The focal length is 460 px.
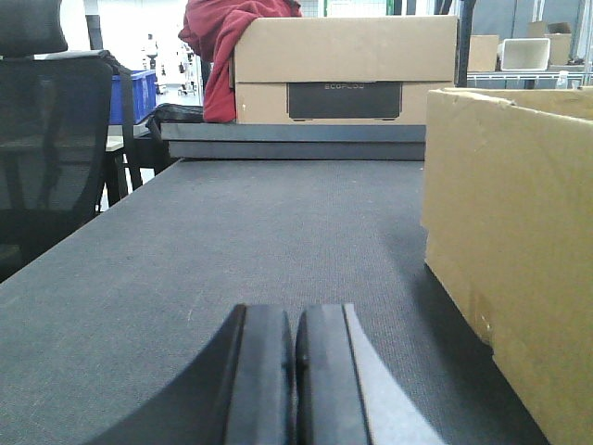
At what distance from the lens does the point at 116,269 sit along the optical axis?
0.511 metres

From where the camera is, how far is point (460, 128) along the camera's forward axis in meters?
0.374

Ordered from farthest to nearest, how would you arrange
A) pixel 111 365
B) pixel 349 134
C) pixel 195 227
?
pixel 349 134 > pixel 195 227 > pixel 111 365

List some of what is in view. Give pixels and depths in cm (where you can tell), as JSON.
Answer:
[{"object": "black mesh office chair", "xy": [55, 138]}, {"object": "dark label", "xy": [345, 101], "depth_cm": 93.7}, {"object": "red cloth", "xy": [217, 42], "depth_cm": 93.4}]

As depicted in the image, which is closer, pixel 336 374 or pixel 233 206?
pixel 336 374

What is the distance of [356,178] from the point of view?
83.6 centimetres

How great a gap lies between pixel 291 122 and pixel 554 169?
72.9cm

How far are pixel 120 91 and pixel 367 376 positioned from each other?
1.383 meters

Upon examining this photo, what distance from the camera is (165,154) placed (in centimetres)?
127.9

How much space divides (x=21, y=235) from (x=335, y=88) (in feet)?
2.563

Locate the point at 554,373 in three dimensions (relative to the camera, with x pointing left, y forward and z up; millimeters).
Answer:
(-152, 262, -96)

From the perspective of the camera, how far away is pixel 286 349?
0.087 metres

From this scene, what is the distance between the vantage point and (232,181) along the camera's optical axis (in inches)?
32.99

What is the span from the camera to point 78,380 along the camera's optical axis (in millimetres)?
338

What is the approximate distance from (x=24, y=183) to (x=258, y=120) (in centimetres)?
56.0

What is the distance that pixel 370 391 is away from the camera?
7.6 cm

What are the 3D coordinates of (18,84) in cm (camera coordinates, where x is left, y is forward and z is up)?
(59.6, 103.2, 26.4)

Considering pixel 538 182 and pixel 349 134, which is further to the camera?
pixel 349 134
